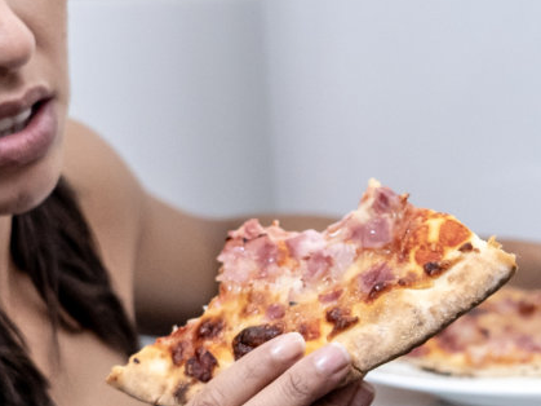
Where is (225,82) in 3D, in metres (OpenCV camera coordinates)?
(-0.04, -0.11, 1.77)

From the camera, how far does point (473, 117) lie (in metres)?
1.53

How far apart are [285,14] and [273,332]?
2.28 feet

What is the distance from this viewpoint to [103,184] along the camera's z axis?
1307mm

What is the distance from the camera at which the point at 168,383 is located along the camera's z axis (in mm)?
912

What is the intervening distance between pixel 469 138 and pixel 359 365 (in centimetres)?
72

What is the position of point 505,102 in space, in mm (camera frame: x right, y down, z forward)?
(187, -80, 1526)

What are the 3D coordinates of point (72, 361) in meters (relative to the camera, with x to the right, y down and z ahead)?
(-0.11, 0.09, 1.11)

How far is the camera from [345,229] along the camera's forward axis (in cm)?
97

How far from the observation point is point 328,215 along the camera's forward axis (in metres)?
1.50

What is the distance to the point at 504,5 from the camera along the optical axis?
4.95 feet

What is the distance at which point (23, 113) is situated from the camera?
3.04ft

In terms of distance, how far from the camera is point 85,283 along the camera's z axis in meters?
1.16

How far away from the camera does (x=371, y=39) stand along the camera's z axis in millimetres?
1534

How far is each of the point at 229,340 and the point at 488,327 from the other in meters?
0.42
